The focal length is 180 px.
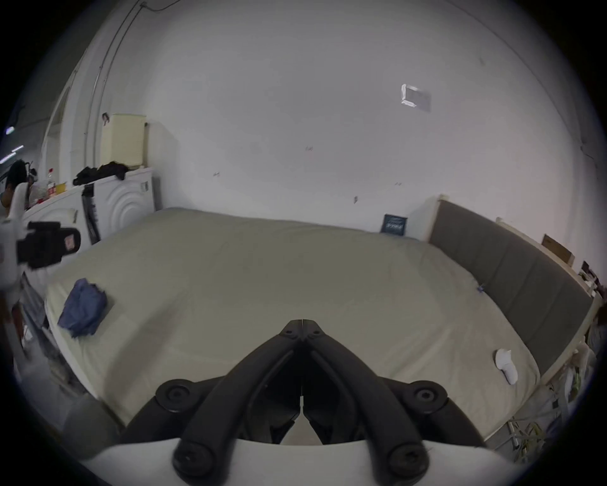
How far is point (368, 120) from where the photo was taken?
89.8cm

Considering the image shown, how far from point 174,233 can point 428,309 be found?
1.135 metres

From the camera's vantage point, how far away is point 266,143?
40.26 inches

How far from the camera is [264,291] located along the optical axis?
501 millimetres

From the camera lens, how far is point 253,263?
2.051 feet

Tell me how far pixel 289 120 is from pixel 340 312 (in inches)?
42.83

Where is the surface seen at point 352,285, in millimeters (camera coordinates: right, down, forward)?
(163, 138, 571)

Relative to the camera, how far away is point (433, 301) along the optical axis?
1.607ft

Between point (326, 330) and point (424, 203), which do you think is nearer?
point (326, 330)

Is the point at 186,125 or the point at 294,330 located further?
the point at 186,125

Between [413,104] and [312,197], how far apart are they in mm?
967

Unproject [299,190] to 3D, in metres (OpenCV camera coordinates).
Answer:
(-0.024, -0.342, 1.126)

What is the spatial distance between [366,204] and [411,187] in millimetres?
343

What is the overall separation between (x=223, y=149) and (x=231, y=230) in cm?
63.2

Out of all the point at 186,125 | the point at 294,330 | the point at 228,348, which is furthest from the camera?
the point at 186,125

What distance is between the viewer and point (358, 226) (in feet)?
3.876

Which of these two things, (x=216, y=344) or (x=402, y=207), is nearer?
(x=216, y=344)

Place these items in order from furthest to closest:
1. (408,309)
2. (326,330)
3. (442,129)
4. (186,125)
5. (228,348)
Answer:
(186,125) → (442,129) → (408,309) → (326,330) → (228,348)

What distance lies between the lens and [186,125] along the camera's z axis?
983 millimetres

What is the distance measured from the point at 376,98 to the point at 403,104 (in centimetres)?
19.0

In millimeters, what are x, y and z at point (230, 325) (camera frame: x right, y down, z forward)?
(-171, 193, 374)

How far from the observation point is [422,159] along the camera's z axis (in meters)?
0.944

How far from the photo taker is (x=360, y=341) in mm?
369
